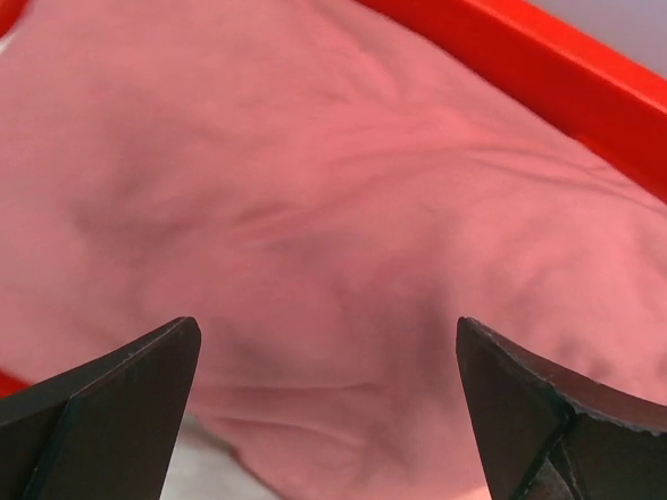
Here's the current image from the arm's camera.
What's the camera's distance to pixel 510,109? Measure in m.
0.20 m
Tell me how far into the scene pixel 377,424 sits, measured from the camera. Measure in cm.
18 cm
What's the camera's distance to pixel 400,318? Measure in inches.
7 in
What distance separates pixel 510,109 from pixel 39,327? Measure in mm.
228 mm
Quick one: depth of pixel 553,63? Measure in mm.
174 mm
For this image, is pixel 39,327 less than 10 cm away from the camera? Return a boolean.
False
